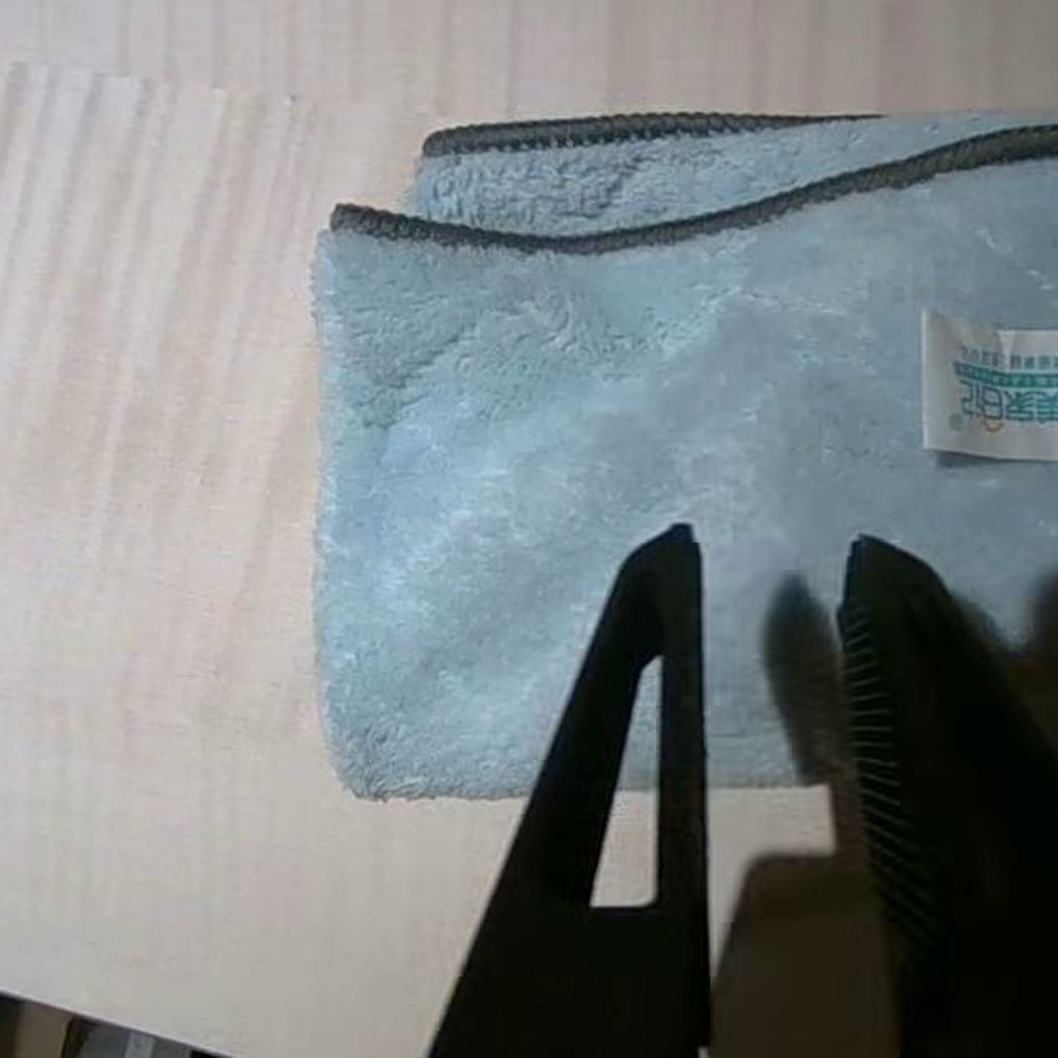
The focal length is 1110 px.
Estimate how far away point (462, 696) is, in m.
0.211
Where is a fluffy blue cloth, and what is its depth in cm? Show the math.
Location: (619, 333)
Opposite edges: (765, 124), (765, 784)
Size in the image = 784 - 124 = 660 px
Real size ≈ 12.5 cm
Distance from the camera = focal length * real size / size in the image = 1110 * 12.5 / 660 = 21.0 cm
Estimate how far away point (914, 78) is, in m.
0.215
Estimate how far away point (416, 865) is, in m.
0.240
